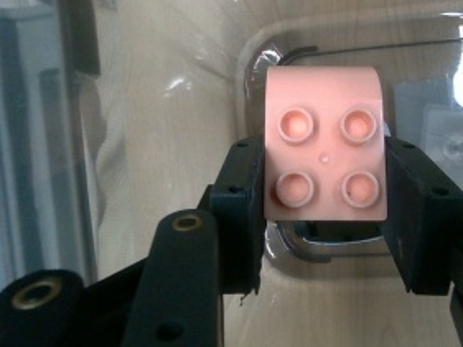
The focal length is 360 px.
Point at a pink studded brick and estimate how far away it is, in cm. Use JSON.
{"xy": [325, 145], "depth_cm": 10.6}
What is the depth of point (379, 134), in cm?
10.6
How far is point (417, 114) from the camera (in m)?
0.167
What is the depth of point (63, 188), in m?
0.185
